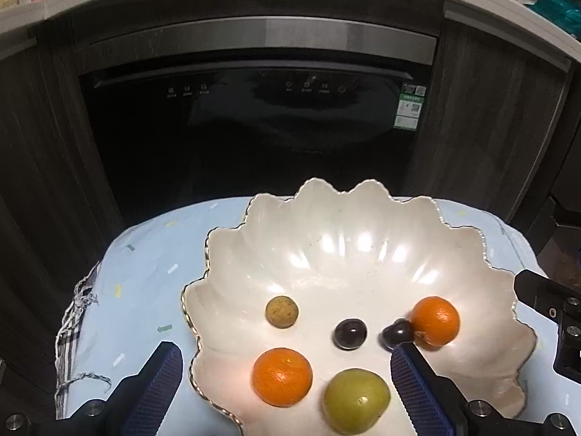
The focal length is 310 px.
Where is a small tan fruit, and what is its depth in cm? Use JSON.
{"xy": [281, 312], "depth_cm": 25.5}
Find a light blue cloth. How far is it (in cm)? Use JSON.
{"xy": [138, 283], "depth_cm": 29.7}
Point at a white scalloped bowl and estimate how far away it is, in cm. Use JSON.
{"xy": [340, 243], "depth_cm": 31.7}
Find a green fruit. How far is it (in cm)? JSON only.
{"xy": [355, 401], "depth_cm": 18.3}
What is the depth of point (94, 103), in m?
0.408
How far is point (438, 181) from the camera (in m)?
0.553
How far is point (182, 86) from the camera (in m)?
0.411
